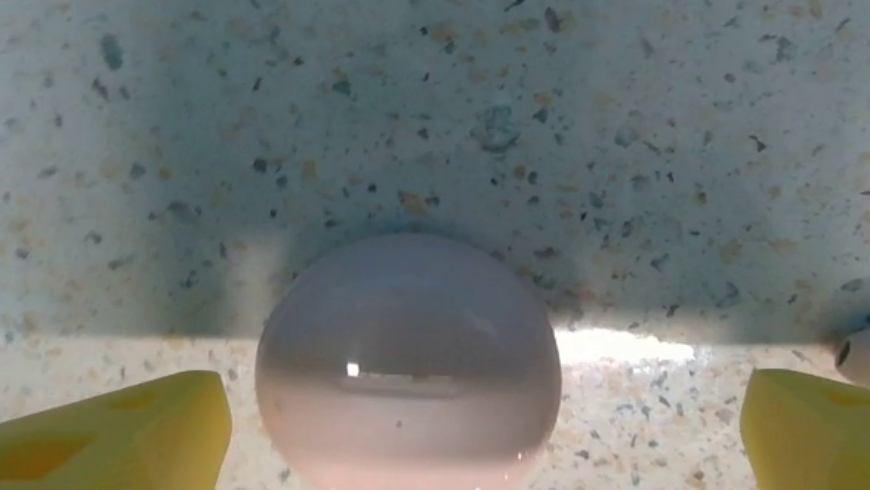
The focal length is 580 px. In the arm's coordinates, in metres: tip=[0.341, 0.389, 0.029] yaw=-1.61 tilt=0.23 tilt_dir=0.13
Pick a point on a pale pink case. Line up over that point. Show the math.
Pale pink case: at (407, 372)
Spot straight below the gripper: (484, 400)
Error right in the picture ~ -0.010 m
Error up in the picture ~ 0.009 m
Picture right, in the arm's axes = (cos(yaw), sin(yaw)) = (cos(-1.61), sin(-1.61)) = (-0.039, -0.999)
Picture up, in the arm's axes = (-sin(yaw), cos(yaw)) = (0.999, -0.039)
Move = error right * picture right + error up * picture up = -0.010 * (-0.039, -0.999) + 0.009 * (0.999, -0.039) = (0.009, 0.010) m
Target = tip + move = (0.341, 0.389) + (0.009, 0.010) = (0.350, 0.399) m
Length of the move = sqrt(0.009**2 + 0.010**2) = 0.013 m
Lined up before the move (within 0.02 m)? 0.013 < 0.02, so yes
